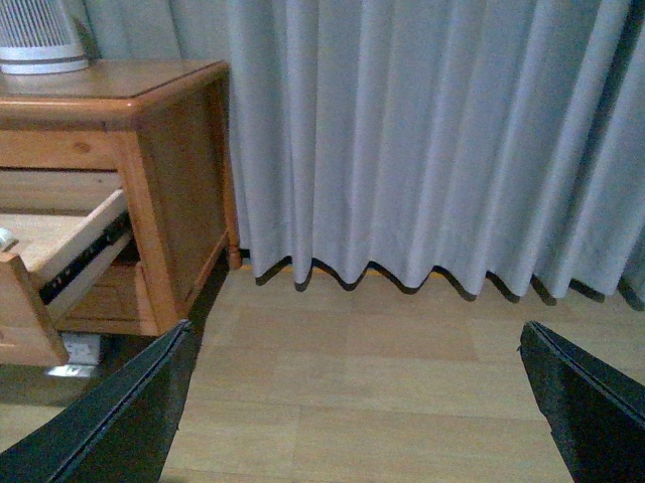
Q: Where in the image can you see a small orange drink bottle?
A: Small orange drink bottle not found.
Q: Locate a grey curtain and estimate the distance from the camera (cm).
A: <423, 141>, 80.0 cm
